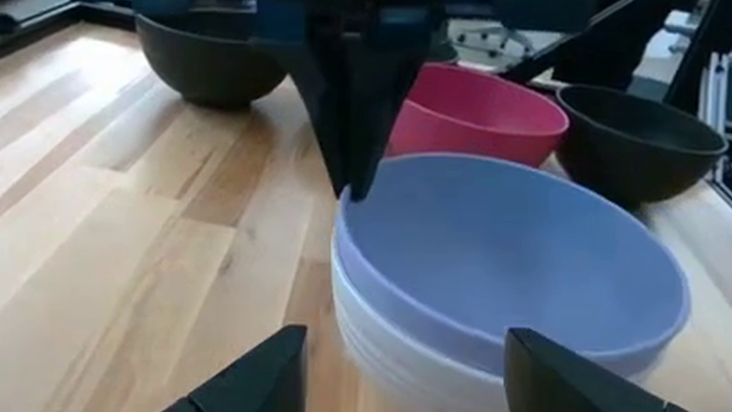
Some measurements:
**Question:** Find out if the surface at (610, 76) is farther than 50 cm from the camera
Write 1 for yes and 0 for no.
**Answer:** 1

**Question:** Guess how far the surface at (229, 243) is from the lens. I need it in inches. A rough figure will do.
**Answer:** 14 in

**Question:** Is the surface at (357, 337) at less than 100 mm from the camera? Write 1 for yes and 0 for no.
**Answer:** 0

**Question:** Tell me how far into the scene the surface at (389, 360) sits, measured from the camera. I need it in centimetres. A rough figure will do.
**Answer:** 22 cm

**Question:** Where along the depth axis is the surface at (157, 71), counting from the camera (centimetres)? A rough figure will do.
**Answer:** 52 cm

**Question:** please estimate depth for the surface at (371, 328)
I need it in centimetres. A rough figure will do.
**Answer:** 23 cm

